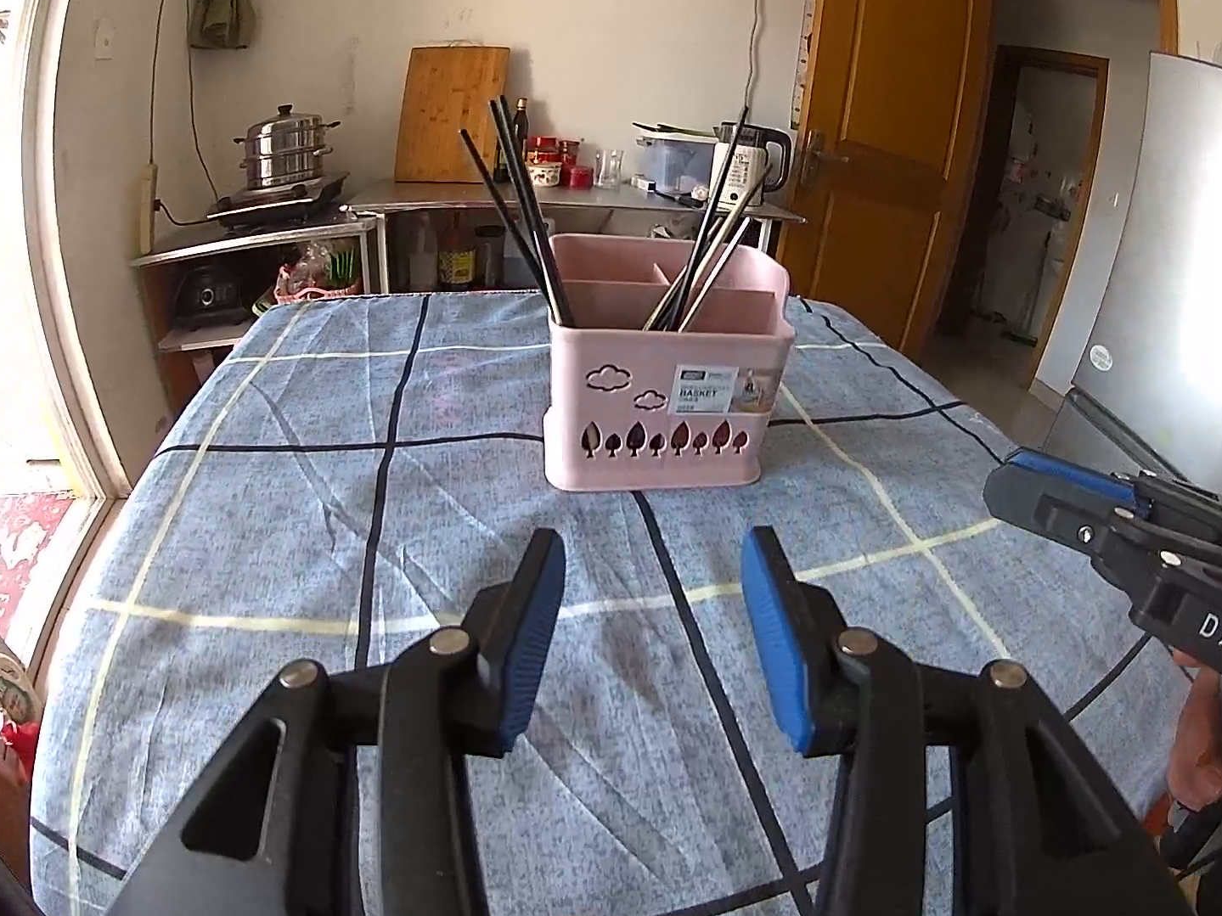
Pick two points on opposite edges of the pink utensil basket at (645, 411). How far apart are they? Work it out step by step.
Physical size ≈ 13.8 cm
Edges: (551, 361), (782, 371)
Size in the image = sqrt((782 - 551)^2 + (371 - 361)^2) = 231 px
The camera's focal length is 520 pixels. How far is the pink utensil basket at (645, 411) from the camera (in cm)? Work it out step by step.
Distance from the camera = focal length * physical size / size in the image = 520 * 13.8 / 231 = 31.1 cm
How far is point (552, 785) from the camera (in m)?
0.16
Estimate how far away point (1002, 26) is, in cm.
198.8
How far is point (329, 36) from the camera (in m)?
1.06
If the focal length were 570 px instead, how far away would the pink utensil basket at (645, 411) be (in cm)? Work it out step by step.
Distance from the camera = focal length * physical size / size in the image = 570 * 13.8 / 231 = 34.1 cm
